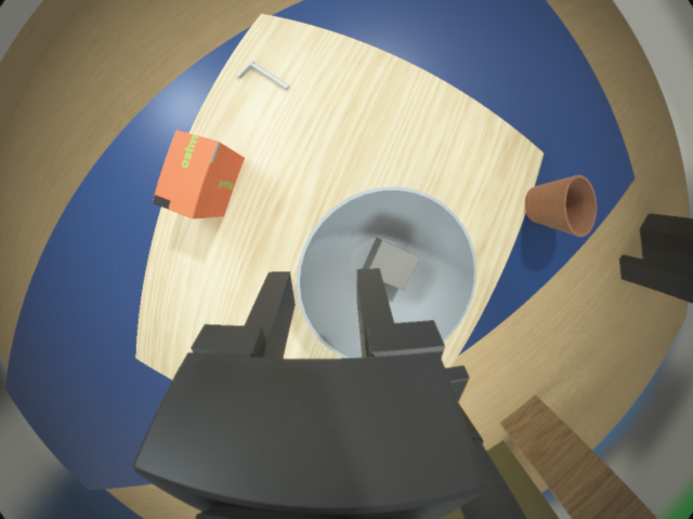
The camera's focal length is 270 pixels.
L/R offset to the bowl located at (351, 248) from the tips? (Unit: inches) Right: 0.7 in.
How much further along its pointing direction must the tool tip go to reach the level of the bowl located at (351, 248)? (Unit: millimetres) 155 mm.
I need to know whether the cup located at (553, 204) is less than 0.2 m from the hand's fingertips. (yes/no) No.
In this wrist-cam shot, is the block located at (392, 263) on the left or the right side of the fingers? Right.
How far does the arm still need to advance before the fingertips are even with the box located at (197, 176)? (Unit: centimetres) 9.9 cm.
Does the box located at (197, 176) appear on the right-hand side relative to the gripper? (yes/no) No.
